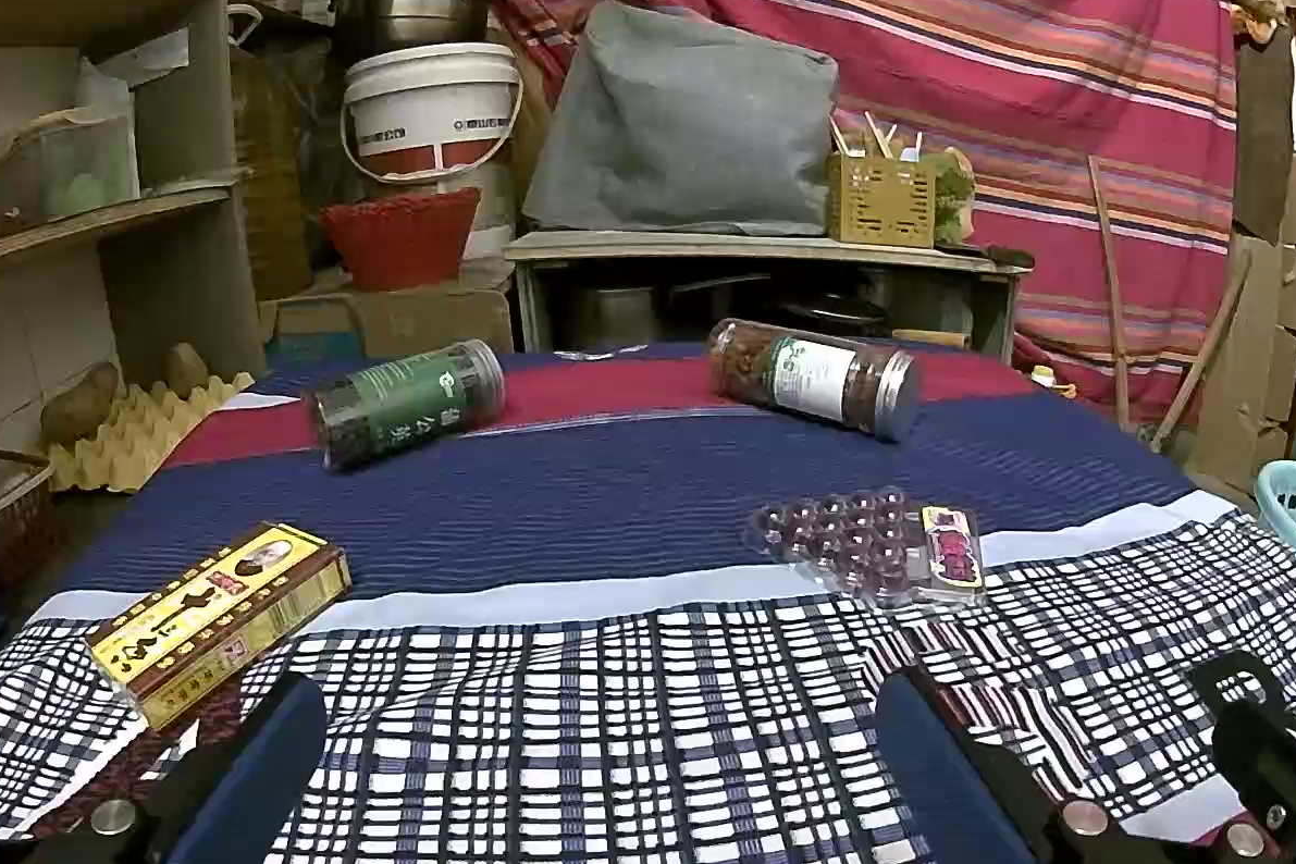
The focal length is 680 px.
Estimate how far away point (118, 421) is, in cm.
70.7
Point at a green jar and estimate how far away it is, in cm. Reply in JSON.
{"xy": [408, 402], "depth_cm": 42.2}
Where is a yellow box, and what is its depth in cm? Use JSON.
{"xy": [221, 622], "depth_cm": 24.5}
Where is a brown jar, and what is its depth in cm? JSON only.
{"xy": [807, 377], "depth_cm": 42.6}
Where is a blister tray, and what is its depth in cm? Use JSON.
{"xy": [869, 540], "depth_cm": 29.5}
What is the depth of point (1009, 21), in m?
0.954
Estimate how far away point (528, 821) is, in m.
0.187
